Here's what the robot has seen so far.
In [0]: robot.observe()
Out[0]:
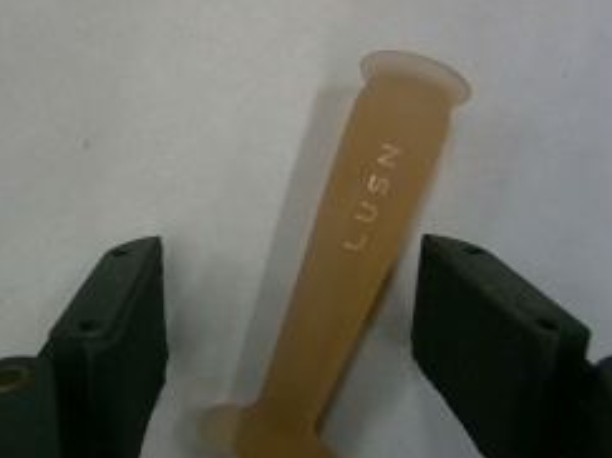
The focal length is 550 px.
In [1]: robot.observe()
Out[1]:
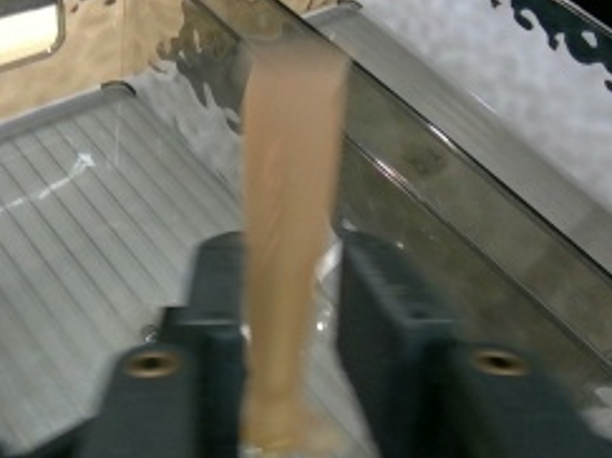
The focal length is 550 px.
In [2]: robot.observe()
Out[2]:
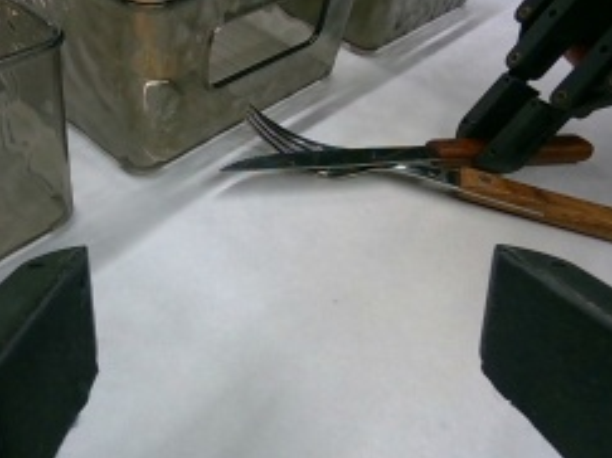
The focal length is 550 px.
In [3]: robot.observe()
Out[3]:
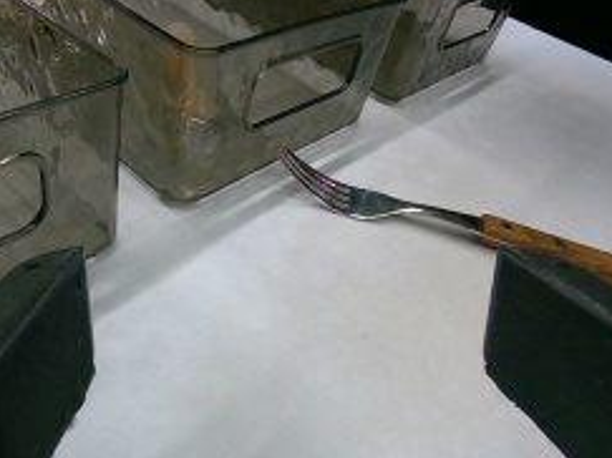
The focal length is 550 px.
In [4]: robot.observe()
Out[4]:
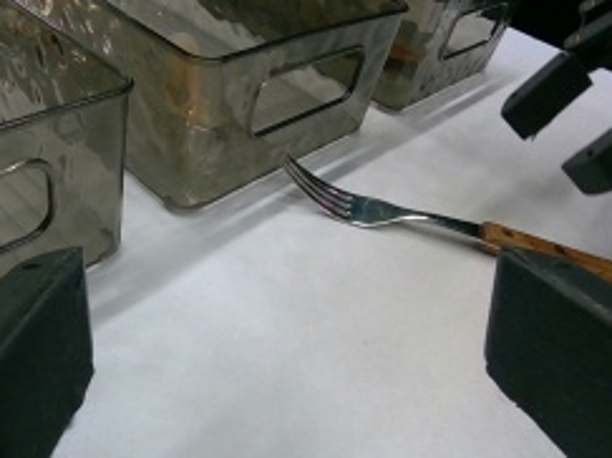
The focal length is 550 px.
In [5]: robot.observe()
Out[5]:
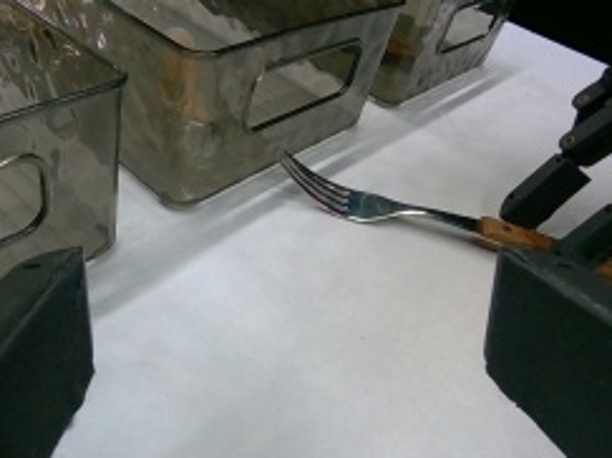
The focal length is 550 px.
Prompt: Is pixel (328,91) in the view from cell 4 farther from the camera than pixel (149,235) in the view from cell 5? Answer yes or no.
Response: yes

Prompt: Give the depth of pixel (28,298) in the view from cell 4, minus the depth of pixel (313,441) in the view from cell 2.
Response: -0.093 m

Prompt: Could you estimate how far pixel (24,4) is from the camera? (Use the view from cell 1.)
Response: approximately 0.217 m

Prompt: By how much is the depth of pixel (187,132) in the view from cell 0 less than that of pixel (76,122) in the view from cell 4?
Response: 0.050 m

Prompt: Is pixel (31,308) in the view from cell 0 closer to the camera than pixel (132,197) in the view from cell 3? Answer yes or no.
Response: yes

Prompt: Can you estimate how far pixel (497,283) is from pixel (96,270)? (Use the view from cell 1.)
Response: approximately 0.150 m

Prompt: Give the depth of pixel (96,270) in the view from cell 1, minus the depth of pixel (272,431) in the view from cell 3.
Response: 0.040 m

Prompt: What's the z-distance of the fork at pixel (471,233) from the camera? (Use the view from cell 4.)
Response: approximately 0.275 m

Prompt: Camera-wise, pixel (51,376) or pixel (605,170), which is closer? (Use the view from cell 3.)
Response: pixel (51,376)

